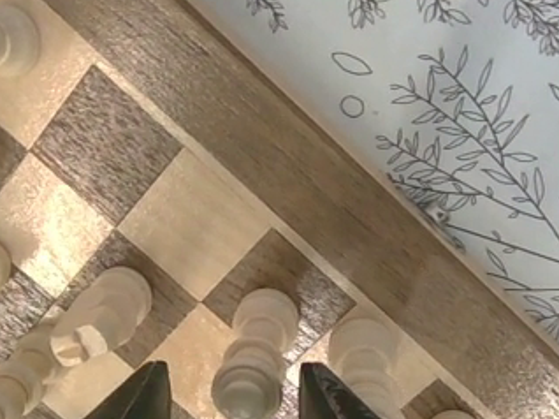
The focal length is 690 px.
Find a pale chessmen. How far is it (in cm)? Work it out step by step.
Position in the image: (248, 384)
Edges: (226, 349), (283, 363)
Size in the image = sqrt((283 - 226)^2 + (363 - 349)^2) = 59 px
True size ≈ 1.3 cm
Depth = focal length * true size / size in the image = 690 * 1.3 / 59 = 15.2 cm
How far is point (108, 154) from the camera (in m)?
0.180
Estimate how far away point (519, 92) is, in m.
0.182
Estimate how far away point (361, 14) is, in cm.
18.1
